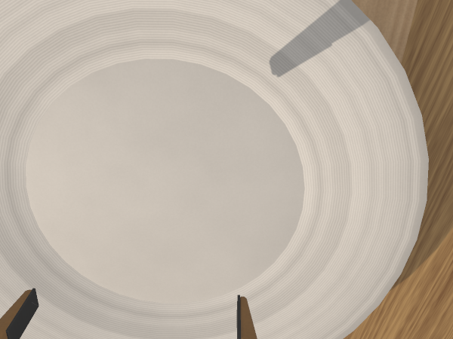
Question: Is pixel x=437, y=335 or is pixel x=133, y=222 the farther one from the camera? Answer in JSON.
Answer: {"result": "pixel x=437, y=335"}

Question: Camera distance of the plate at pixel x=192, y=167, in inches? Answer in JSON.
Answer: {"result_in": 7}

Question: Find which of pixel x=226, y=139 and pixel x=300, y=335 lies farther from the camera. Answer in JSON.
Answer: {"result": "pixel x=300, y=335"}

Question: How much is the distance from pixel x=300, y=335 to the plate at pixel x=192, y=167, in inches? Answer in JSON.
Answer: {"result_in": 4}

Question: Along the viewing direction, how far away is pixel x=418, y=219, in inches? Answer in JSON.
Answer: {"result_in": 7}

